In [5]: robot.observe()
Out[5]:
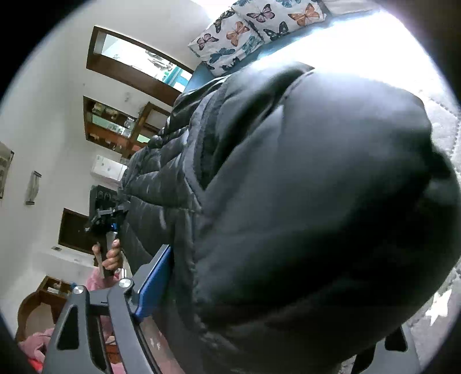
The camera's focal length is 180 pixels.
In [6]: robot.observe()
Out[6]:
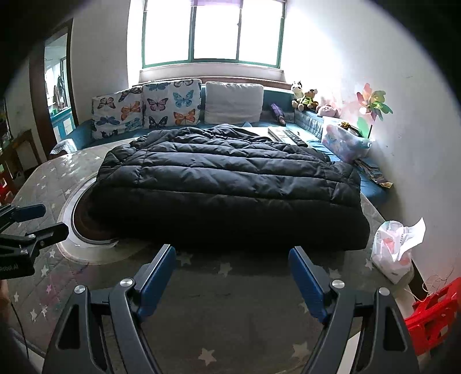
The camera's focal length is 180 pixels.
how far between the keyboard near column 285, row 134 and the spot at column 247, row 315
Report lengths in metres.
In the real scene, the keyboard near column 285, row 134 and the spot at column 247, row 315 are separated by 0.57 m, point to point.
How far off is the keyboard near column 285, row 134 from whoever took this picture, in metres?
In camera coordinates, the keyboard near column 285, row 134 has a depth of 0.59 m.
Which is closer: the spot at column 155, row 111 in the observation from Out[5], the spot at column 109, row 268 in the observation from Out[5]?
Out of the spot at column 155, row 111 in the observation from Out[5] and the spot at column 109, row 268 in the observation from Out[5], closest to the camera is the spot at column 109, row 268 in the observation from Out[5].
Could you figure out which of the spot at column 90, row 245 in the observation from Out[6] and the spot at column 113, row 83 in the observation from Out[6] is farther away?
Depth comparison of the spot at column 90, row 245 in the observation from Out[6] and the spot at column 113, row 83 in the observation from Out[6]: the farther is the spot at column 113, row 83 in the observation from Out[6].
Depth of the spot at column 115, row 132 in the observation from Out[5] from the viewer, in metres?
The range from the camera to the spot at column 115, row 132 in the observation from Out[5] is 3.14 m.
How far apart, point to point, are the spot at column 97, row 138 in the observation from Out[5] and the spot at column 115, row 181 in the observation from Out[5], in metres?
The direct distance between the spot at column 97, row 138 in the observation from Out[5] and the spot at column 115, row 181 in the observation from Out[5] works out to 1.18 m.
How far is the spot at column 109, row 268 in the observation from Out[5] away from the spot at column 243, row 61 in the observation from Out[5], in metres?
The vector from the spot at column 109, row 268 in the observation from Out[5] to the spot at column 243, row 61 in the observation from Out[5] has a length of 1.50 m.
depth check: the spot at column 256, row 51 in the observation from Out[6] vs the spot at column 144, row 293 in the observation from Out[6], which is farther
From the camera's viewpoint, the farther of the spot at column 256, row 51 in the observation from Out[6] and the spot at column 144, row 293 in the observation from Out[6] is the spot at column 256, row 51 in the observation from Out[6].
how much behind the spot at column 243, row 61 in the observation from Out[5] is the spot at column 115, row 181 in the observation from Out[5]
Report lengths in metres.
Relative to the spot at column 243, row 61 in the observation from Out[5], the spot at column 115, row 181 in the observation from Out[5] is further back by 2.65 m.
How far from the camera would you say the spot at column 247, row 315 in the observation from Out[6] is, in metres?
Relative to the camera, the spot at column 247, row 315 in the observation from Out[6] sits at a depth of 0.19 m.
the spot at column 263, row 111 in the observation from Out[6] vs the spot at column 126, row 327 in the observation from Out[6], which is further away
Of the spot at column 263, row 111 in the observation from Out[6] and the spot at column 126, row 327 in the observation from Out[6], the more remote from the camera is the spot at column 263, row 111 in the observation from Out[6].
